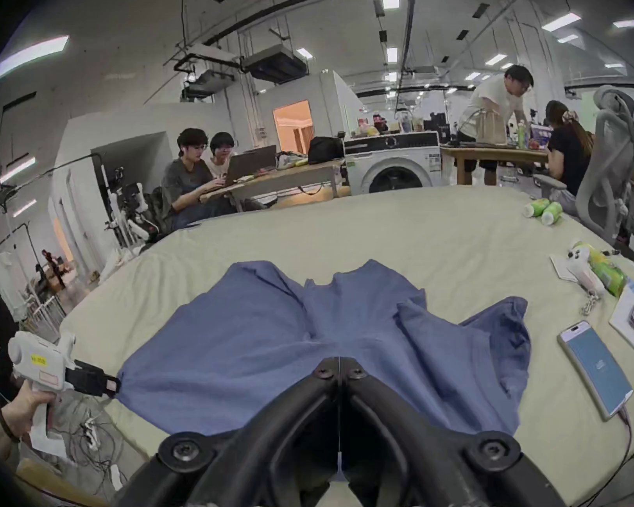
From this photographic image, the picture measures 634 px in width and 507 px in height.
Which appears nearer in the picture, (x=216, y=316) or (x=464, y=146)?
(x=216, y=316)

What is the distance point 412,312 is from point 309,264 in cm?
28.3

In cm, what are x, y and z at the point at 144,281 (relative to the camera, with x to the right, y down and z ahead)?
(-62.4, 9.3, 64.5)

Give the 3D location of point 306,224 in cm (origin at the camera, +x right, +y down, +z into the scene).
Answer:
(-3.9, -10.3, 78.7)

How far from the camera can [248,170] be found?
1470 mm

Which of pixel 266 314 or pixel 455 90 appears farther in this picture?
pixel 455 90

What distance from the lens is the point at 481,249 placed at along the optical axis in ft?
1.281

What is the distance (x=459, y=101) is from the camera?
5647 millimetres

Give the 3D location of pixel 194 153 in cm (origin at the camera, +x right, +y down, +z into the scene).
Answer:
(-94.2, -75.4, 142.8)

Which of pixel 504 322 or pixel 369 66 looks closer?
pixel 504 322

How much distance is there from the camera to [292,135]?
6.008 m

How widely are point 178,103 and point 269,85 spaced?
8.712 ft

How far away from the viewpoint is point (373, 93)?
21.126 ft

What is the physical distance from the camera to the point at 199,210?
58.30 inches

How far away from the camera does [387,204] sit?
819mm

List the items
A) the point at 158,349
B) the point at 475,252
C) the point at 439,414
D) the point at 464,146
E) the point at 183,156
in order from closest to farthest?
the point at 439,414 → the point at 158,349 → the point at 475,252 → the point at 464,146 → the point at 183,156

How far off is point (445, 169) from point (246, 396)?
146.4 centimetres

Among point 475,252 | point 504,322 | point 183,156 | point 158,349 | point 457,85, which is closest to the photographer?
point 504,322

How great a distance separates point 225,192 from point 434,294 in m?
1.384

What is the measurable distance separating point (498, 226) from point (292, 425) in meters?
0.652

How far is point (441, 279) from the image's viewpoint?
345 millimetres

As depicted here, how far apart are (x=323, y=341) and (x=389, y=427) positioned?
0.746 ft

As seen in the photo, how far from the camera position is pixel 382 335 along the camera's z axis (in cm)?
25.5
